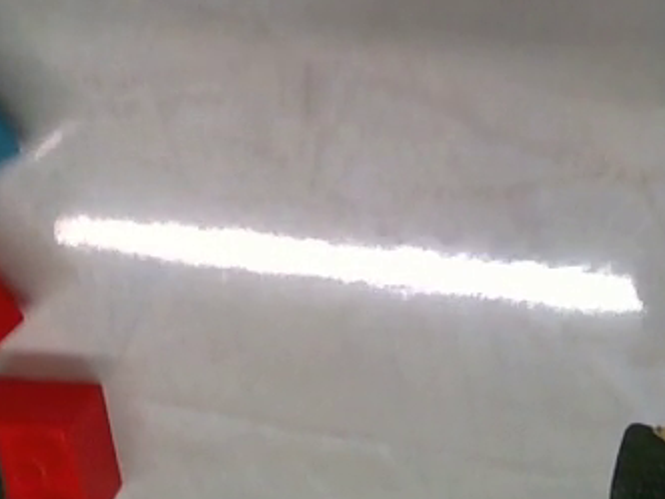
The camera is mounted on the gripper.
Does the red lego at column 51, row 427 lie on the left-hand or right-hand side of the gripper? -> That's left.
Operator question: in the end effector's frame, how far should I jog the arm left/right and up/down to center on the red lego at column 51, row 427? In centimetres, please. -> You'd move 5.7 cm left and 5.8 cm down.
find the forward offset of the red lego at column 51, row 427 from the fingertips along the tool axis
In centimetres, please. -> Roughly 6.7 cm.
